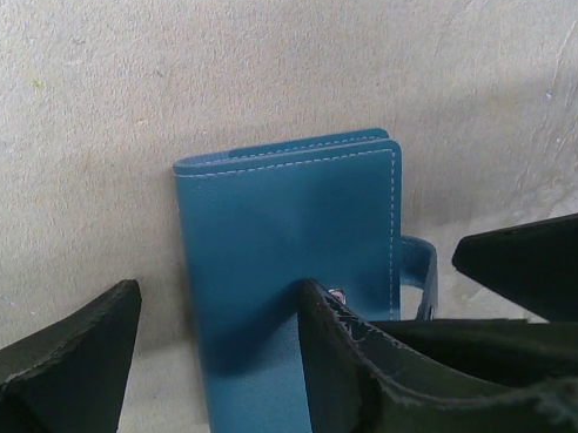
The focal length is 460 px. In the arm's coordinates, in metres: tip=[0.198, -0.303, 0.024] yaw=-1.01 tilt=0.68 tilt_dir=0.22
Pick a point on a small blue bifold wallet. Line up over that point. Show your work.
Small blue bifold wallet: at (276, 215)
Going straight down, the gripper lands at: (216, 289)
Gap right in the image ≈ 0.016 m
Gap up in the image ≈ 0.026 m
Image right, in the arm's axes = (cos(yaw), sin(yaw)) = (cos(-1.01), sin(-1.01)) = (0.532, -0.847)
Image up, in the arm's axes = (-sin(yaw), cos(yaw)) = (0.847, 0.532)
Move = gap right × image right + gap up × image up = 0.016 × (0.532, -0.847) + 0.026 × (0.847, 0.532) = (0.031, 0.000) m
Goal = tip + move = (0.198, -0.303) + (0.031, 0.000) = (0.229, -0.303) m
Length of the move = √(0.031² + 0.000²) = 0.031 m
Lined up to begin with (within 0.02 m)? 0.031 ≥ 0.02, so no
